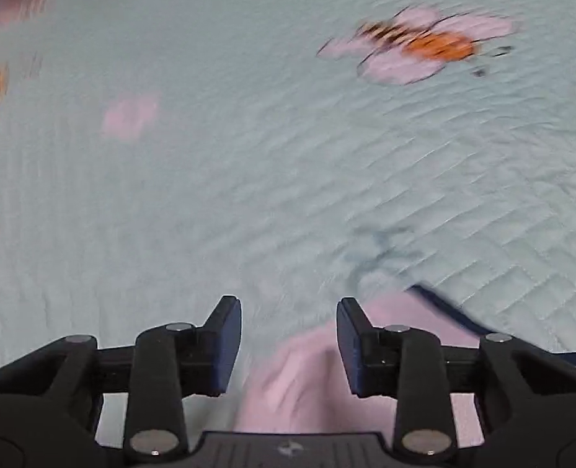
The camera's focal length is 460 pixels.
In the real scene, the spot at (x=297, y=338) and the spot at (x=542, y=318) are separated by 111 mm, point to point.
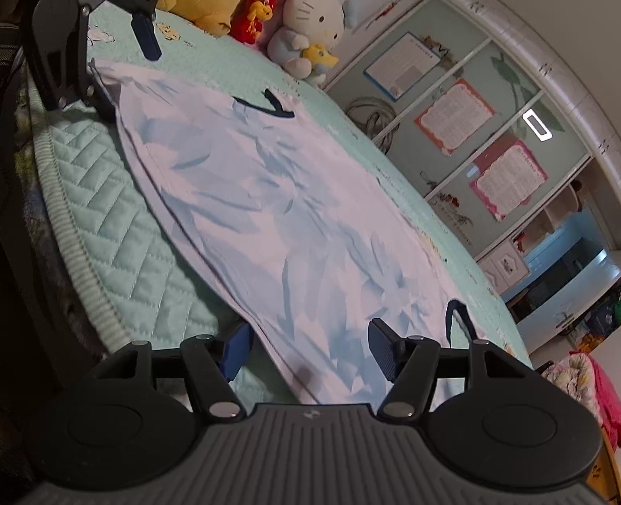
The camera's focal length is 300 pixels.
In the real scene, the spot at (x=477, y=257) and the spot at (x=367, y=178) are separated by 2035 mm, point to point.
